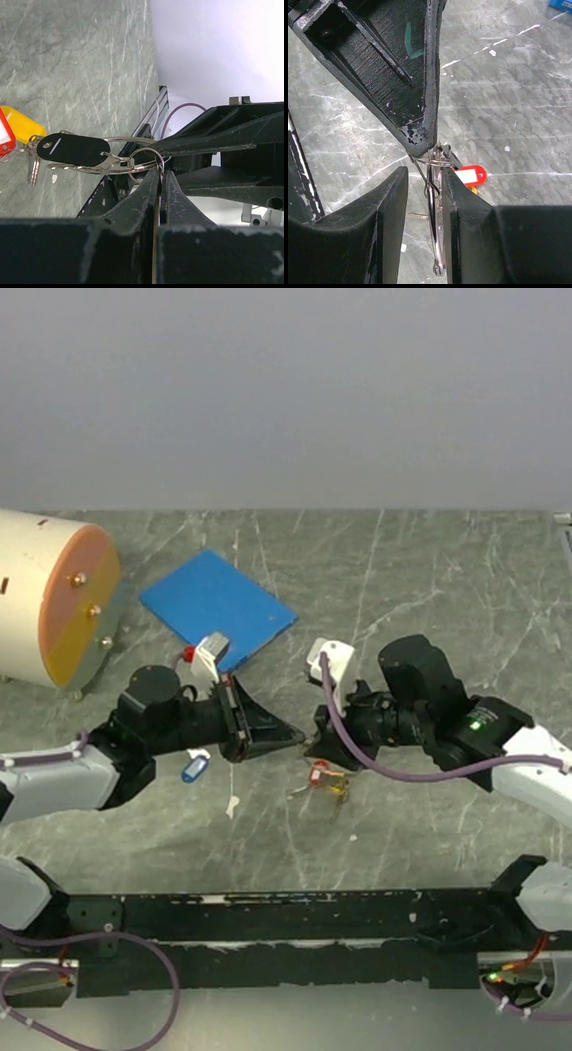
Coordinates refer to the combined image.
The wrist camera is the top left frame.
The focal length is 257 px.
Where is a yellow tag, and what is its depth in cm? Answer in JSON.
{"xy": [25, 124], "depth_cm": 22.1}
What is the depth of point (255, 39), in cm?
60.1
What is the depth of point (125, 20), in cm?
43.7
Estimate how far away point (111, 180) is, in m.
0.415
